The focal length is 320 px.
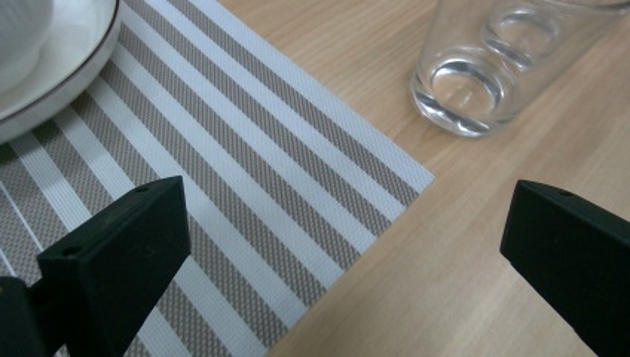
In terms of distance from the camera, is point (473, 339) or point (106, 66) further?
point (106, 66)

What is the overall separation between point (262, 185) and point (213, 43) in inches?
4.31

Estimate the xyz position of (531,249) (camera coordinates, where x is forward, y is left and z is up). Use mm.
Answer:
(80, -54, -18)

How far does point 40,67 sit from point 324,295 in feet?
0.668

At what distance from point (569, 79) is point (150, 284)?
266mm

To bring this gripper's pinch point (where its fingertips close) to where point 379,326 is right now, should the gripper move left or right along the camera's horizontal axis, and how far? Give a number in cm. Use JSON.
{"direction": "right", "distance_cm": 1.8}

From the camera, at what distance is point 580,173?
179mm

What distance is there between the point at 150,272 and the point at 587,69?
0.284 m

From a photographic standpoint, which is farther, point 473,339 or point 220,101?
point 220,101

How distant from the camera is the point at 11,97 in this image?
17.5 centimetres

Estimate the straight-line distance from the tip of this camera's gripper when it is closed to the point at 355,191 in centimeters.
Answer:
5.3

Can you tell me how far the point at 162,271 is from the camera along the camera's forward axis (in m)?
0.077

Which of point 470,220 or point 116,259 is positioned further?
point 470,220

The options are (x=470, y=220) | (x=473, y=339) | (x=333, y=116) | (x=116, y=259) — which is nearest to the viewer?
(x=116, y=259)

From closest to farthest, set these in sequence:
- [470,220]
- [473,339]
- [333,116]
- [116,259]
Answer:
[116,259] < [473,339] < [470,220] < [333,116]

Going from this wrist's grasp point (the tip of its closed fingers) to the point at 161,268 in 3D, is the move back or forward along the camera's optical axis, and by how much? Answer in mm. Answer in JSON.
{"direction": "back", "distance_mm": 37}

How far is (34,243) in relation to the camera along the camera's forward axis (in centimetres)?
14.4

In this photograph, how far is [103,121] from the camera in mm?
177

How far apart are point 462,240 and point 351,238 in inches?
2.16

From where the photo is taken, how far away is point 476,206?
16.6cm

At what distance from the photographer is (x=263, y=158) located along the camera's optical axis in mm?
171

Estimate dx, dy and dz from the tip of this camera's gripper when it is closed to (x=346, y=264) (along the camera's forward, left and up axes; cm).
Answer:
(3.4, -0.5, -3.1)

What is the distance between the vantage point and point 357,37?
22.1 cm

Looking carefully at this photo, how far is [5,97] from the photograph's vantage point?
0.174 metres

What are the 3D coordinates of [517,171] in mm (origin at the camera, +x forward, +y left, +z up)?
(177, -112, 4)

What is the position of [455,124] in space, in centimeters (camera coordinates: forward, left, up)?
(18.5, -8.0, 3.1)

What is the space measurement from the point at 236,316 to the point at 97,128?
0.416ft
